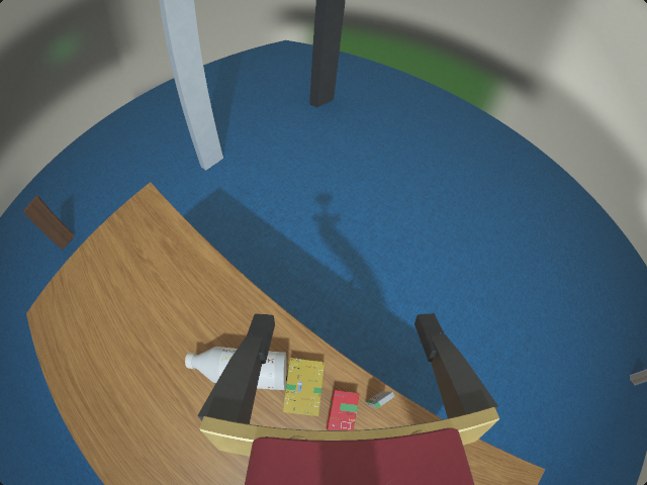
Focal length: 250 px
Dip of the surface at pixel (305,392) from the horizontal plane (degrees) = 0 deg
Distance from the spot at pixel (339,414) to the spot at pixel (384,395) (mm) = 85 mm
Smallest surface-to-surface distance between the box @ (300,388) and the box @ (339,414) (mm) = 19 mm
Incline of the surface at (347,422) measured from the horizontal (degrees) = 0 deg
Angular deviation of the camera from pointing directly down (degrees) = 32 deg
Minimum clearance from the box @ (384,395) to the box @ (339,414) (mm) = 19 mm
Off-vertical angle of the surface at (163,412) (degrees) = 90 deg
